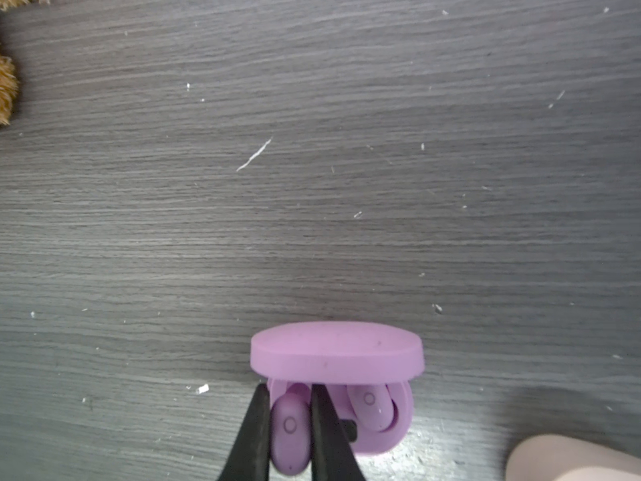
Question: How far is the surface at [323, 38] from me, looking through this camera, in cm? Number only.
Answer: 14.4

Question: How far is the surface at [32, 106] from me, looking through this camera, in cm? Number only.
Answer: 15.3

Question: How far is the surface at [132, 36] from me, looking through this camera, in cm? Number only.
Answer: 15.2

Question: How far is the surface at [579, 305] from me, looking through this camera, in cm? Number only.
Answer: 12.6

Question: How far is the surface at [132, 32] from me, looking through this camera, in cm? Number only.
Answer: 15.3

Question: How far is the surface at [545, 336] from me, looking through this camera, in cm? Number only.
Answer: 12.5

